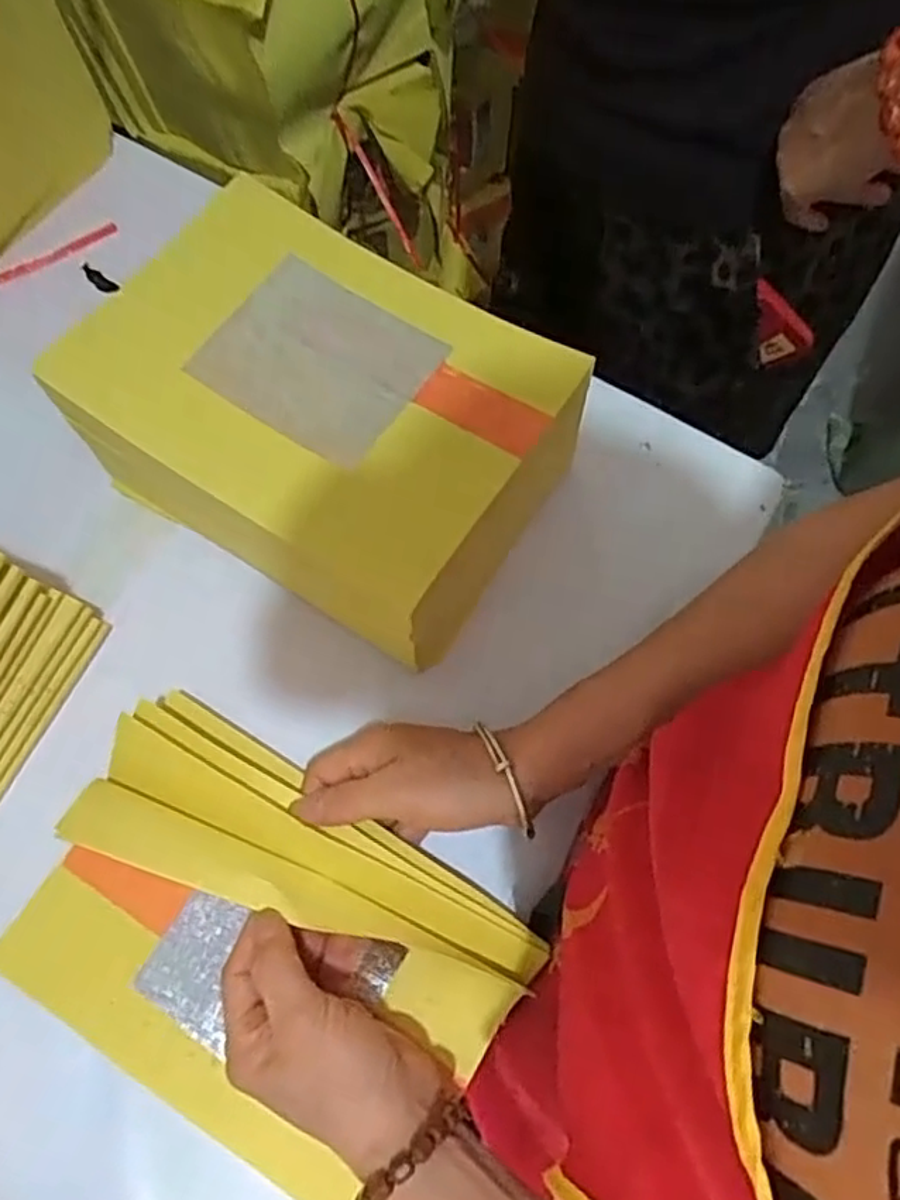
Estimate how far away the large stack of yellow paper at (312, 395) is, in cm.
44.1
